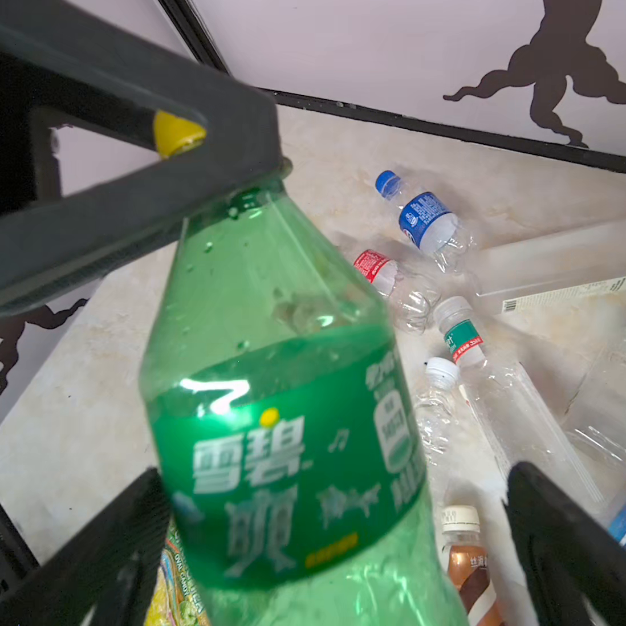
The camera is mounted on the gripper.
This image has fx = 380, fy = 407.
**To separate the brown Nescafe bottle at pixel (467, 565) from the gripper, is it good advice to move the brown Nescafe bottle at pixel (467, 565) toward the camera image's left?**
no

**Suppose the brown Nescafe bottle at pixel (467, 565) is slid to the left in the camera's view while the gripper stays still. Relative to the gripper, is the brown Nescafe bottle at pixel (467, 565) moving away from it or toward it?**
toward it

